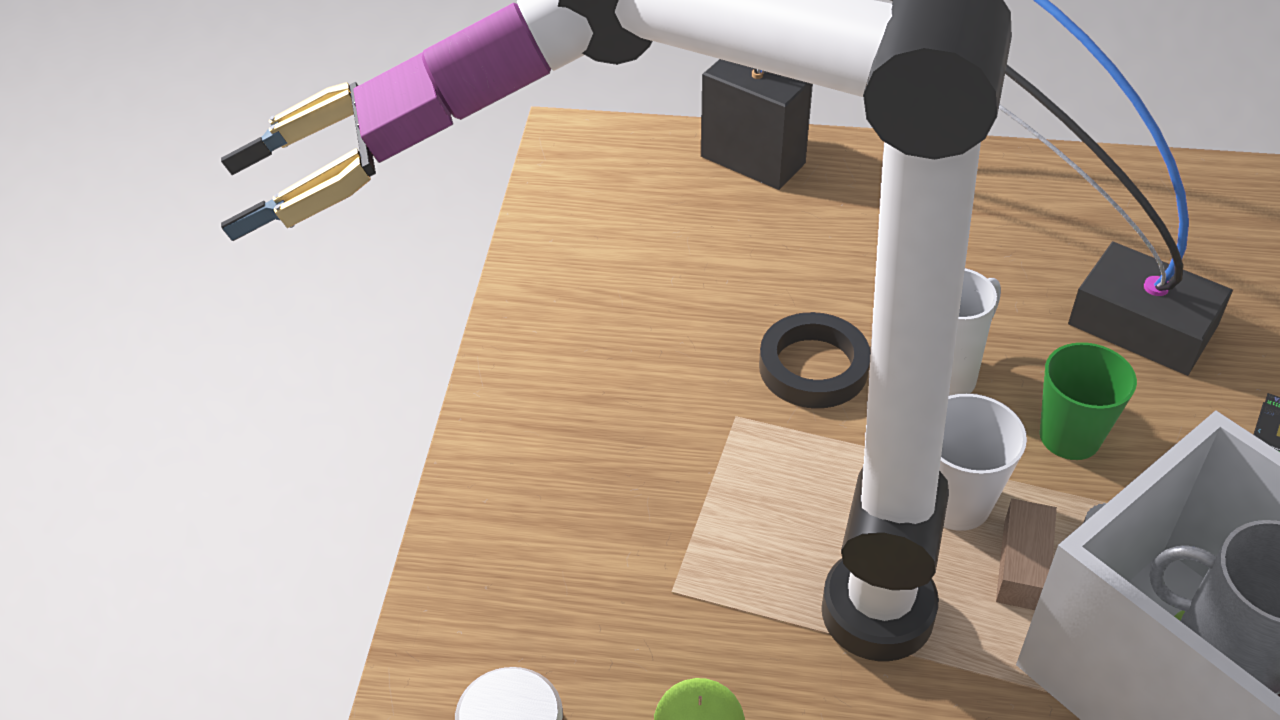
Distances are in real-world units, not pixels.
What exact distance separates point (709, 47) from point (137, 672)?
1.656 meters

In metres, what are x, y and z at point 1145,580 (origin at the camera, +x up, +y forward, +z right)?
(-0.191, 1.186, 0.437)

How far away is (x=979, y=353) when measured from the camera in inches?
51.21

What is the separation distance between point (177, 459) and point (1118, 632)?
1.853 metres

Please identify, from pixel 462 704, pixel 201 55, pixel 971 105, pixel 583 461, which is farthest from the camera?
pixel 201 55

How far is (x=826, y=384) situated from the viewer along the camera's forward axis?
1322 mm

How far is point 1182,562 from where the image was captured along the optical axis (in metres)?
1.199

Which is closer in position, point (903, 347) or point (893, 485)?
point (903, 347)

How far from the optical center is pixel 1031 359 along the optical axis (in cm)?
137.3

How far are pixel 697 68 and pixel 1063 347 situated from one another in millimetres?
2091

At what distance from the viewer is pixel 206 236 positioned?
284.7 centimetres

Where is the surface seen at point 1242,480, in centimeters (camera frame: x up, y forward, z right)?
(-9.6, 109.6, 48.2)

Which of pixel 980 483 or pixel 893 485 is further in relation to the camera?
pixel 980 483

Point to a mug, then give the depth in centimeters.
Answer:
(1226, 605), 97.2 centimeters

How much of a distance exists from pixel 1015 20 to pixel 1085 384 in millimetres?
2273

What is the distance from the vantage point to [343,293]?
107.25 inches

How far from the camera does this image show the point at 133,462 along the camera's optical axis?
2437 mm

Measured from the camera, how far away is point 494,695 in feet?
3.566
